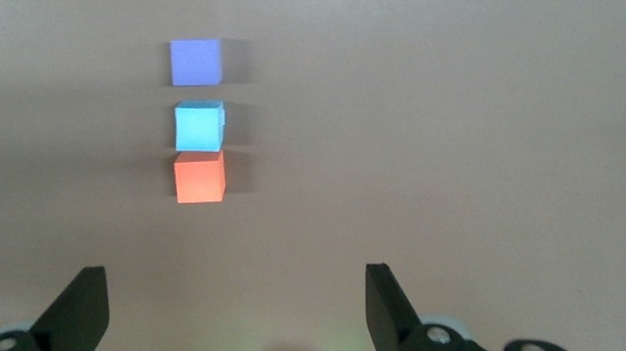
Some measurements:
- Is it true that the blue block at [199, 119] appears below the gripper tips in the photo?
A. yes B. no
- B
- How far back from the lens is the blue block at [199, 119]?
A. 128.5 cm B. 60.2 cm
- B
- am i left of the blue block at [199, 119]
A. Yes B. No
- B
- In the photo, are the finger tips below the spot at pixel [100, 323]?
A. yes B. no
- B
